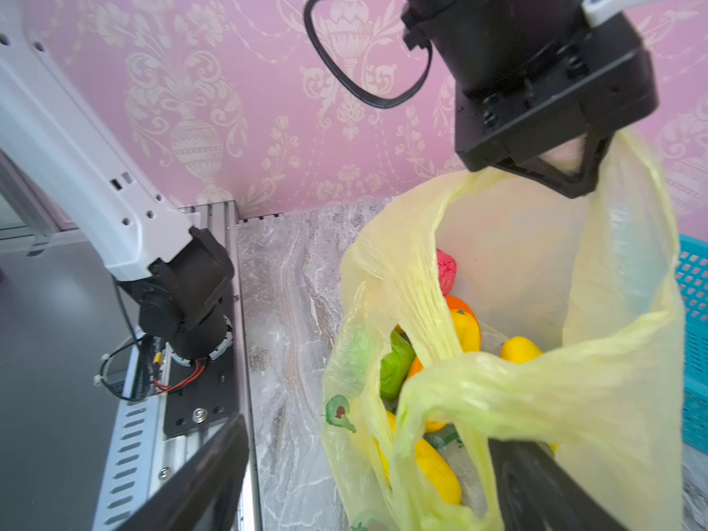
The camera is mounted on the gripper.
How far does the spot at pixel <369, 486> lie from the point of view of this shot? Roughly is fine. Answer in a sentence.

The spot at pixel <369, 486> has a depth from the camera of 27 centimetres.

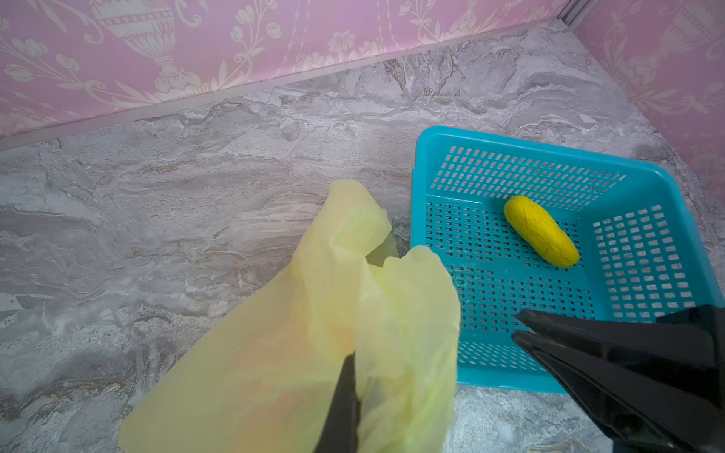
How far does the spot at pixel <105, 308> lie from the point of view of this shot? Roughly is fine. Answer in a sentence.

The spot at pixel <105, 308> has a depth from the camera of 30 centimetres.

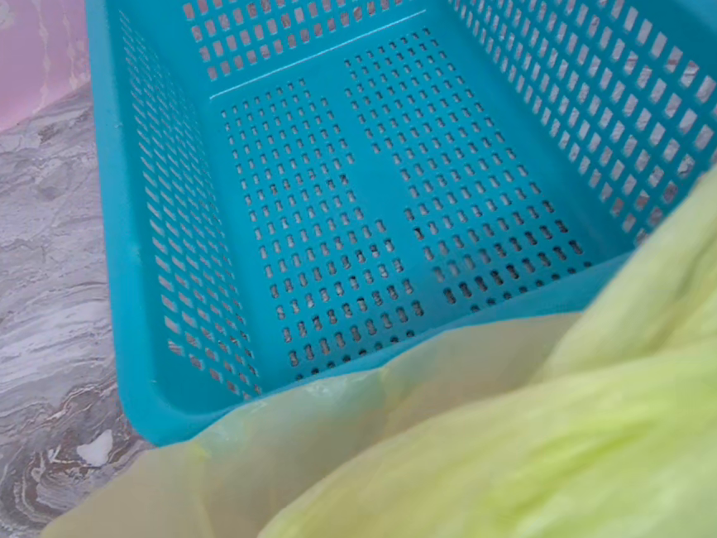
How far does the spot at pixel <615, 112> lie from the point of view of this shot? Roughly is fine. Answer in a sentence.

The spot at pixel <615, 112> has a depth from the camera of 29 centimetres.

